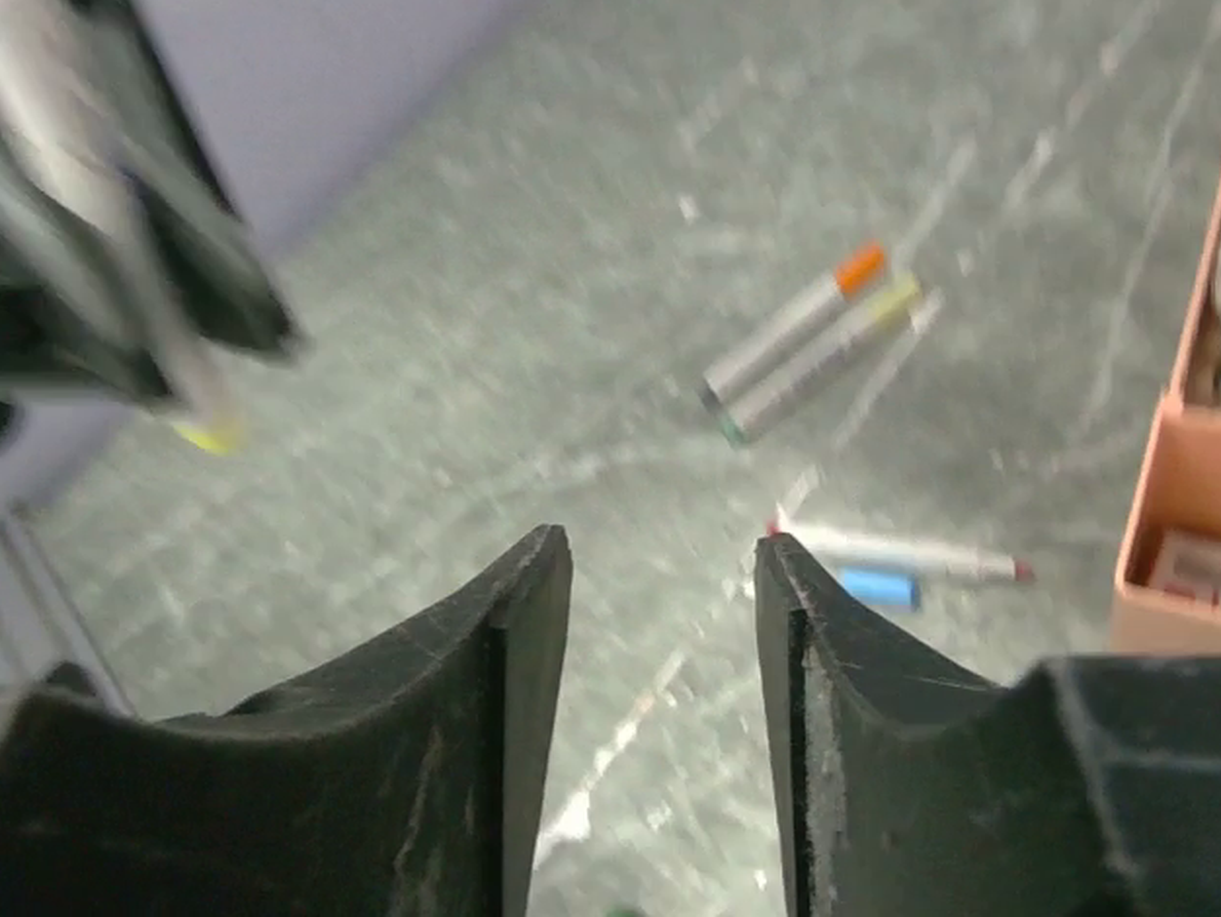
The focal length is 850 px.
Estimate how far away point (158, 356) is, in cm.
13.4
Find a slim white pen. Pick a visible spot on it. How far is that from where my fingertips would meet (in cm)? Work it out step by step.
Where the fingertips would meet: at (663, 551), depth ≈ 14.9 cm
Slim white pen: at (931, 557), depth ≈ 35.2 cm
Forward = object depth - fingertip depth = 35.2 - 14.9 = 20.3 cm
Right of the fingertips ≈ 10.4 cm
Down from the fingertips ≈ 2.8 cm
Distance = √(forward² + right² + down²) = √(20.3² + 10.4² + 2.8²) = 23.0 cm
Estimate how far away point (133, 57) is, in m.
0.160
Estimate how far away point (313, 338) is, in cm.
60.7
